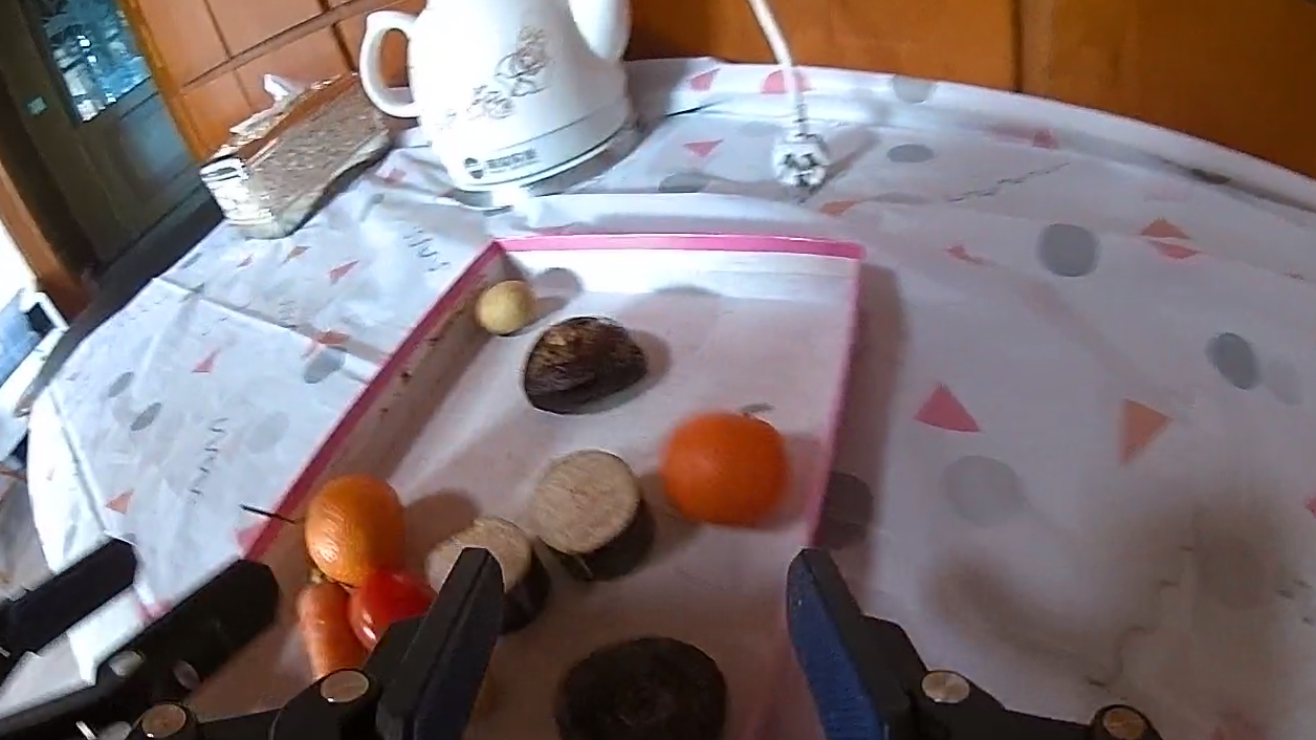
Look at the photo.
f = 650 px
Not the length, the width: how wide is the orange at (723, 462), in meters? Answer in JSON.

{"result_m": 0.038}

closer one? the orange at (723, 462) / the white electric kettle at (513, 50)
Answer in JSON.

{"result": "orange"}

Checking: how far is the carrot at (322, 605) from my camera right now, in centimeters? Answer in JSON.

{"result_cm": 19.3}

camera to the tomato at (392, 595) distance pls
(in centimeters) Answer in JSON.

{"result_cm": 18.5}

